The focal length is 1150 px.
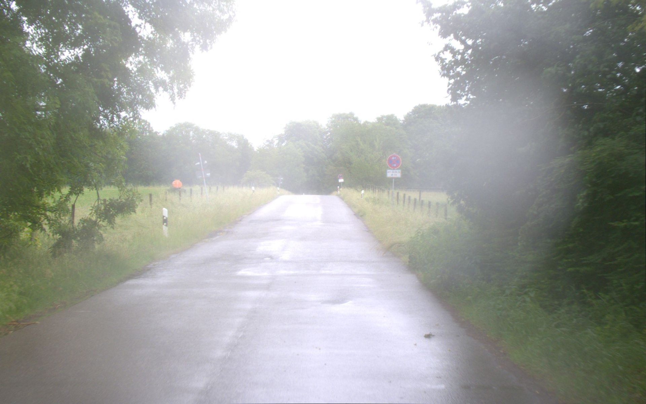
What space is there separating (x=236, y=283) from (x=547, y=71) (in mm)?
7112

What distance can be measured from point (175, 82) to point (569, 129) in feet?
32.5

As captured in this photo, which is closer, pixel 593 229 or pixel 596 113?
pixel 593 229

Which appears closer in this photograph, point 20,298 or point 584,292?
point 584,292

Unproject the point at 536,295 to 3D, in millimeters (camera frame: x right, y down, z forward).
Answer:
(2494, 1117, 13342)

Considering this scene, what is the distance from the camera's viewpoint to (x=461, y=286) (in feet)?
51.0

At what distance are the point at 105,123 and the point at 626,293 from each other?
453 inches

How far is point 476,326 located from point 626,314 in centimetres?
216

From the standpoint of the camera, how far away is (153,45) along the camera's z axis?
1900 centimetres

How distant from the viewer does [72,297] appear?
52.4ft

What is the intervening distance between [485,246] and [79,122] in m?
6.72

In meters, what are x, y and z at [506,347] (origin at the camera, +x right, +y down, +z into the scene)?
(1.79, 1.43, 11.09)

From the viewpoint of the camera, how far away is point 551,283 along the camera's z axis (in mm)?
12185

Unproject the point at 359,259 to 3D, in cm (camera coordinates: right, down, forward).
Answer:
(80, 127, 2384)

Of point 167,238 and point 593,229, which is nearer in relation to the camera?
point 593,229

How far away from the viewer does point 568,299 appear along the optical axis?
1210cm

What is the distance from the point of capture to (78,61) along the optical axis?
20590 millimetres

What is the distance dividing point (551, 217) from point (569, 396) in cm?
388

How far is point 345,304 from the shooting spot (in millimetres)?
15029

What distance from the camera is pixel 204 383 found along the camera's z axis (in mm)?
8926

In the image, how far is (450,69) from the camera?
44.1 feet

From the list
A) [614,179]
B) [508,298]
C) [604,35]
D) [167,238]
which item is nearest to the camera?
[614,179]

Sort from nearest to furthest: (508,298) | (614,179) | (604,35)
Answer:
(614,179)
(508,298)
(604,35)
